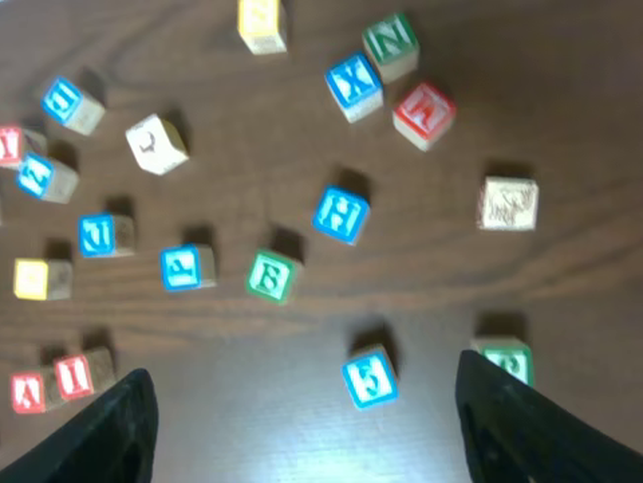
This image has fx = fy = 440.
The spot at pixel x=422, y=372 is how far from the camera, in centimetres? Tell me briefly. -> The spot at pixel x=422, y=372 sits about 31.8 centimeters away.
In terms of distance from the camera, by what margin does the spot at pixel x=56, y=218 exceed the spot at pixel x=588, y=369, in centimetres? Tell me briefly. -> The spot at pixel x=56, y=218 is farther by 7.1 centimeters.
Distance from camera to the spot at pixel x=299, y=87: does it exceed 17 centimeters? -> Yes.
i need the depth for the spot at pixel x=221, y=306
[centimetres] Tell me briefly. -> Close to 34.4 centimeters.
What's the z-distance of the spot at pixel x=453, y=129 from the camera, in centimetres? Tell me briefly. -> 32.4 centimeters or so.
